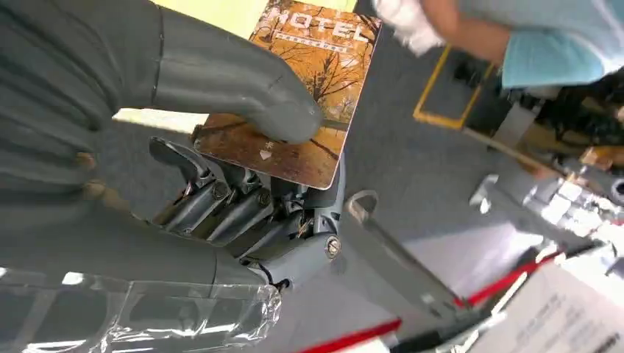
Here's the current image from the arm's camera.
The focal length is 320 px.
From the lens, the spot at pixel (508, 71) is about 628 mm away.
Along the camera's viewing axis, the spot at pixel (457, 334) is 894 mm out.
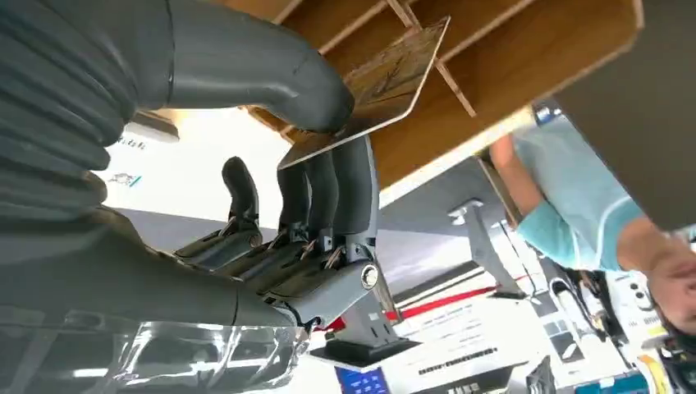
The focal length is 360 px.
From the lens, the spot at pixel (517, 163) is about 867 mm away.
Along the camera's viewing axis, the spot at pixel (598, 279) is 1389 mm out.
